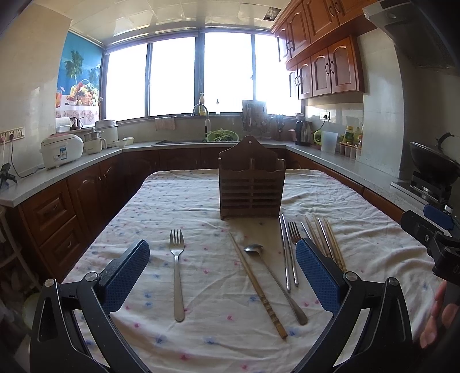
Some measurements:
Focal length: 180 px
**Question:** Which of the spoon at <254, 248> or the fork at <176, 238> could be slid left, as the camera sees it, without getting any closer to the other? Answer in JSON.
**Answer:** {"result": "the fork"}

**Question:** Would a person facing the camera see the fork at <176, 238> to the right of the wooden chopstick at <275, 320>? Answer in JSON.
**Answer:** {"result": "yes"}

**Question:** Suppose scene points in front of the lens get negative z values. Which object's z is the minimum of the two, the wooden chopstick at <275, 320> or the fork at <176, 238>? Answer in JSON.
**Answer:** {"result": "the fork"}

